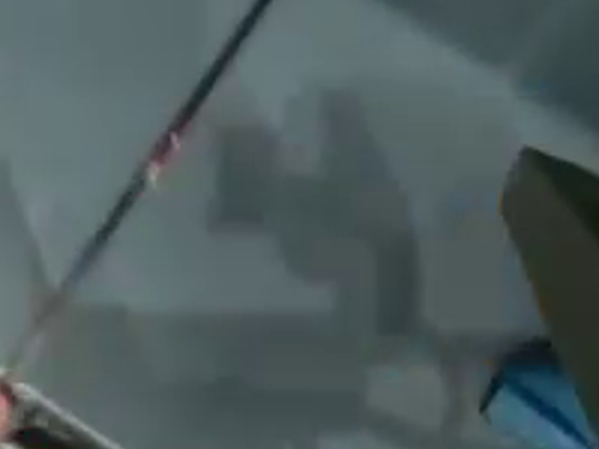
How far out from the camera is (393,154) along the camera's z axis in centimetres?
22.8

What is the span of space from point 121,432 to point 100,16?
9.3 cm

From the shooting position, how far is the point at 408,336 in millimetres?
220

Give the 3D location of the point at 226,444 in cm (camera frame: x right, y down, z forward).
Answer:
(-1.6, 4.6, 20.7)

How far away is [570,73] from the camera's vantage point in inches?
9.49

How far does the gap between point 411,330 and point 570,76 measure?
7.0 centimetres

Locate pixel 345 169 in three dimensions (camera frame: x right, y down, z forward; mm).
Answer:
(9, -12, 225)

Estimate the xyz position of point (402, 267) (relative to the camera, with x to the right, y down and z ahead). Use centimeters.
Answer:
(2.1, 0.9, 22.3)

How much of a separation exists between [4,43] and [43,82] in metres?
0.013

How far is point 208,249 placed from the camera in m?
0.214

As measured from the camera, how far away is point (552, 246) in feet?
0.390

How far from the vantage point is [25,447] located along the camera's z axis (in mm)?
201

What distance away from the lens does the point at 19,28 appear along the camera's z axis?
21.5 cm

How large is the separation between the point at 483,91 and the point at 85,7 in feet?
0.301

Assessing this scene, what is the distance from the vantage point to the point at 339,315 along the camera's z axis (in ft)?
0.715

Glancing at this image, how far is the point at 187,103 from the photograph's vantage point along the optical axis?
220mm

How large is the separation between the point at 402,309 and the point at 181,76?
70 millimetres

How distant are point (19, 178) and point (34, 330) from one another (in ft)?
0.110
